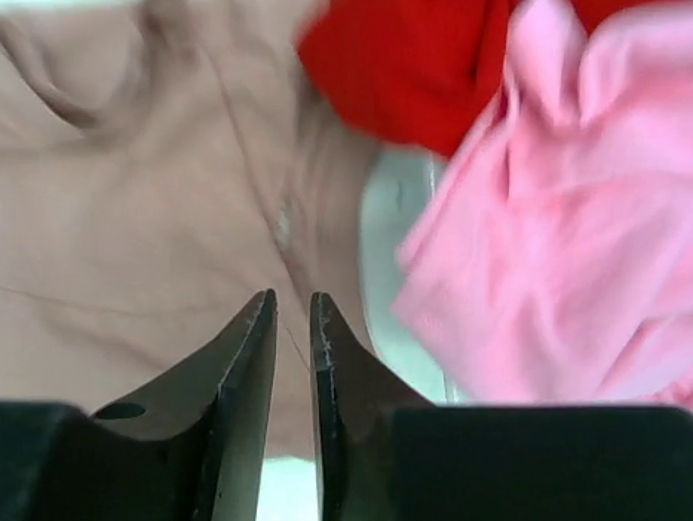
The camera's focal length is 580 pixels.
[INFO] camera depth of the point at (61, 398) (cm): 28.7
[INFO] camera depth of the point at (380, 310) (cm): 30.8
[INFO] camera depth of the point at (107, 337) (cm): 28.9
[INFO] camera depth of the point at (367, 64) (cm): 19.7
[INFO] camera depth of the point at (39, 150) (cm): 28.1
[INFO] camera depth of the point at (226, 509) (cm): 6.9
